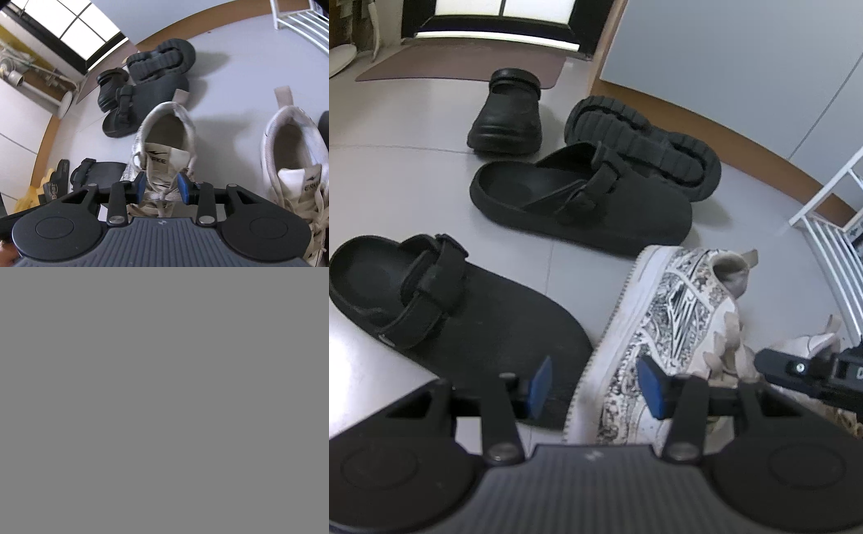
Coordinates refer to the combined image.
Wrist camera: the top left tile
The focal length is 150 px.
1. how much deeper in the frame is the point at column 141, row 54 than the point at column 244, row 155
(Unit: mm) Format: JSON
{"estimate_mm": 165}
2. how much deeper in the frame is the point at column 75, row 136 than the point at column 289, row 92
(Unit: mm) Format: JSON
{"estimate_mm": 577}
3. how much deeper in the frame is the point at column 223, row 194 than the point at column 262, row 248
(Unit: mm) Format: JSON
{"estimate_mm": 51}
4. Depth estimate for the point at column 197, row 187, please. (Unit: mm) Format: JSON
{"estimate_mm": 93}
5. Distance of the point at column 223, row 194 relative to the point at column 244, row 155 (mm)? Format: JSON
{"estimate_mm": 186}
